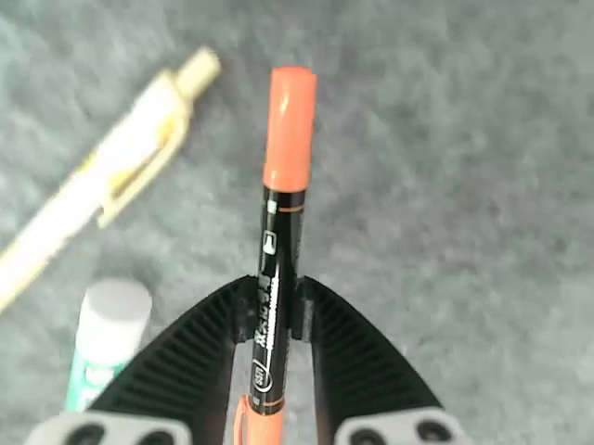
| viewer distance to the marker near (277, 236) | 11.3 cm |
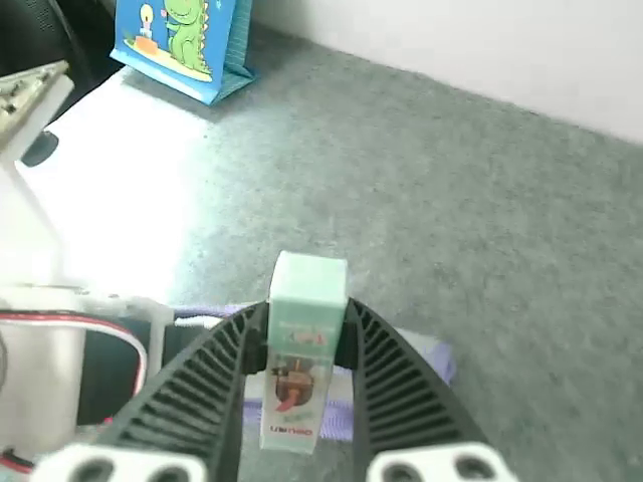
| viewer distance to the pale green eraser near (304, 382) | 13.0 cm |
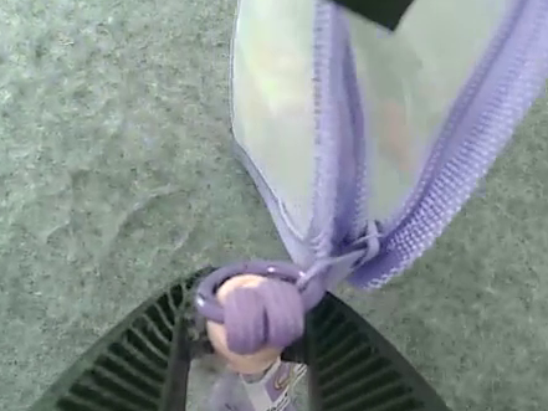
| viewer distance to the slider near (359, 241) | 13.0 cm |
